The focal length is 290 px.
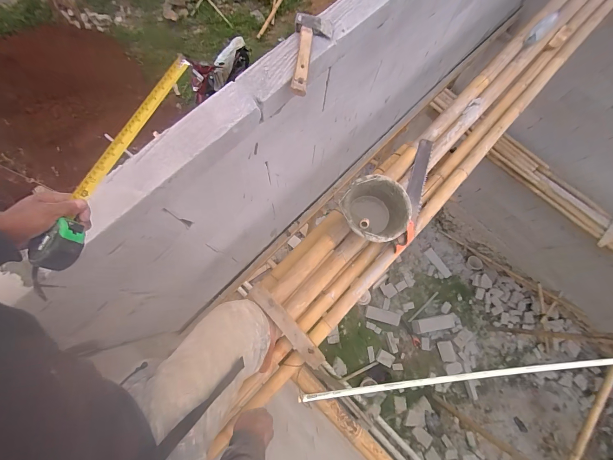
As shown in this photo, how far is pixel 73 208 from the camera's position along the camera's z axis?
0.453m

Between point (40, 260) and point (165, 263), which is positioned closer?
point (40, 260)

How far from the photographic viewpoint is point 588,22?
5.176ft

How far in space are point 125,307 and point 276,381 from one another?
584 mm

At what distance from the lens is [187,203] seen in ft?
2.556

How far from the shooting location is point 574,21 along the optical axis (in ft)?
5.127

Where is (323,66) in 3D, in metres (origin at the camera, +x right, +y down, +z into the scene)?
(0.046, -0.444, 0.781)

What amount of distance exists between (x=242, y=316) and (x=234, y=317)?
3.6cm

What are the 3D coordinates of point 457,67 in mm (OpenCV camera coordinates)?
(1136, -1230, 2183)

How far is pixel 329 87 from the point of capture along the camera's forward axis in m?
0.908

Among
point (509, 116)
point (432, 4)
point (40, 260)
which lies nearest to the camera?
point (40, 260)

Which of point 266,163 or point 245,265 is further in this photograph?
point 245,265

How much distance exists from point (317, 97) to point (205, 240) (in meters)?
0.623

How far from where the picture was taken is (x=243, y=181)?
3.055 feet

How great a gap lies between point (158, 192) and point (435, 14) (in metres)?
1.227

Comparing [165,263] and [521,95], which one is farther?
[521,95]

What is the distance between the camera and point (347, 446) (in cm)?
228.7

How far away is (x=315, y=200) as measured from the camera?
1.903 metres

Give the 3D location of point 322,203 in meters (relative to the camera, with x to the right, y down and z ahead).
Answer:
(0.107, -0.183, 1.978)

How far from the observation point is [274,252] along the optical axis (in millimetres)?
1958

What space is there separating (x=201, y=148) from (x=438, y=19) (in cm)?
116.2

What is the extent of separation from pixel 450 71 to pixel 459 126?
115.1 cm

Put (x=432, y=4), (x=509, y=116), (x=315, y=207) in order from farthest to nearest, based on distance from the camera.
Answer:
(x=315, y=207)
(x=509, y=116)
(x=432, y=4)
